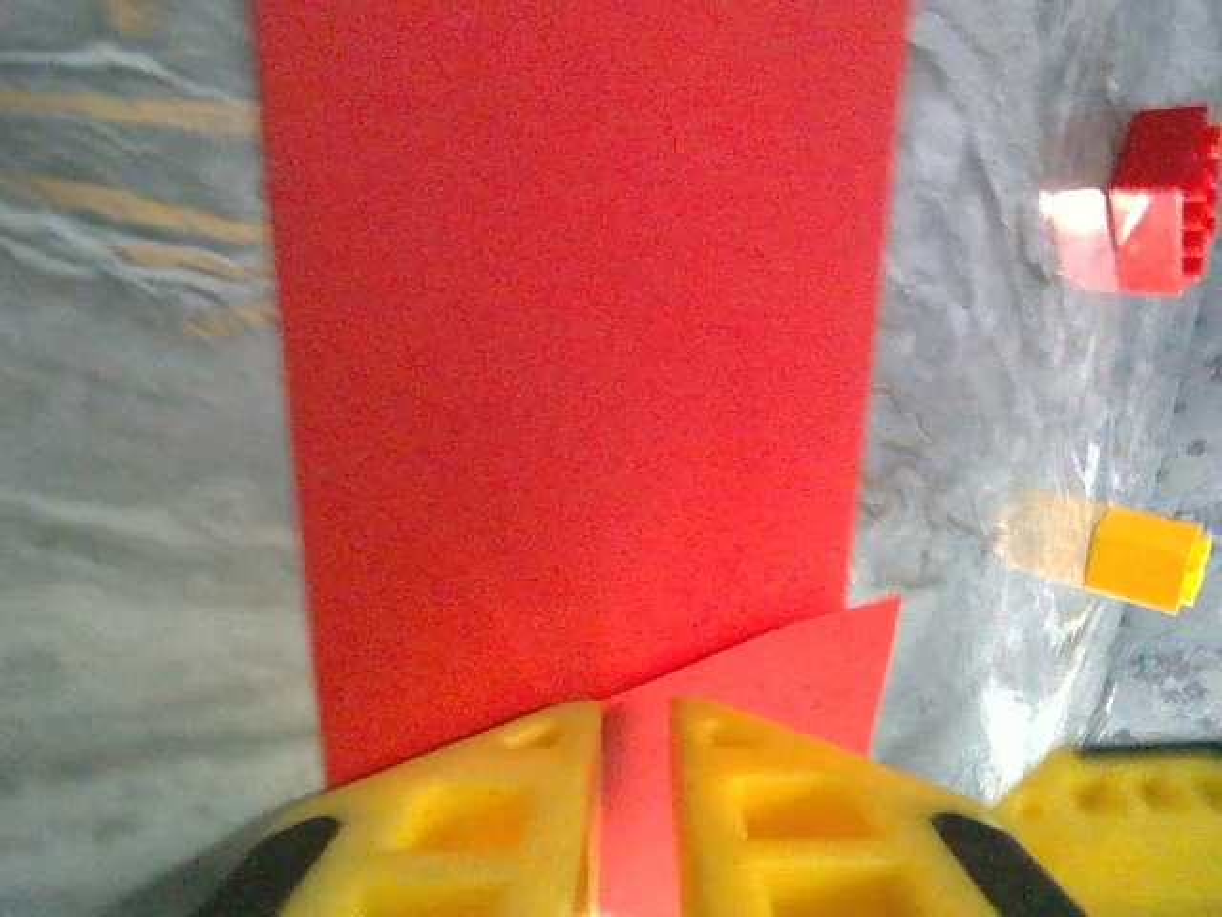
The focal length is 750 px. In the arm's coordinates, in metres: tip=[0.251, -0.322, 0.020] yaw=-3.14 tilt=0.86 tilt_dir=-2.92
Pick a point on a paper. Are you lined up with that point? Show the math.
Paper: pixel (575, 344)
Going straight down, the gripper lands at: (595, 722)
Offset right in the image ≈ -0.002 m
Offset up in the image ≈ 0.049 m
Image right, in the arm's axes = (cos(yaw), sin(yaw)) = (cos(-3.14), sin(-3.14)) = (-1.000, -0.002)
Image up, in the arm's axes = (-sin(yaw), cos(yaw)) = (0.002, -1.000)
Move = offset right · image right + offset up · image up = -0.002 · (-1.000, -0.002) + 0.049 · (0.002, -1.000) = (0.002, -0.049) m
Goal = tip + move = (0.251, -0.322) + (0.002, -0.049) = (0.253, -0.371) m
Length of the move = √(0.002² + (-0.049)²) = 0.049 m
Lined up (within 0.02 m)? 0.049 ≥ 0.02, so no
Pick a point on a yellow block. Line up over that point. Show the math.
Yellow block: pixel (1146, 558)
Going straight down, the gripper lands at: (595, 722)
Offset right in the image ≈ 0.338 m
Offset up in the image ≈ -0.080 m (as if seen from straight overhead; perspective puts the point's pixel above the landing spot)
Image right, in the arm's axes = (cos(yaw), sin(yaw)) = (cos(-3.14), sin(-3.14)) = (-1.000, -0.002)
Image up, in the arm's axes = (-sin(yaw), cos(yaw)) = (0.002, -1.000)
Move = offset right · image right + offset up · image up = 0.338 · (-1.000, -0.002) + (-0.080) · (0.002, -1.000) = (-0.338, 0.079) m
Goal = tip + move = (0.251, -0.322) + (-0.338, 0.079) = (-0.087, -0.243) m
Length of the move = √((-0.338)² + 0.079²) = 0.347 m
Lined up to begin with (within 0.02 m)? 0.347 ≥ 0.02, so no
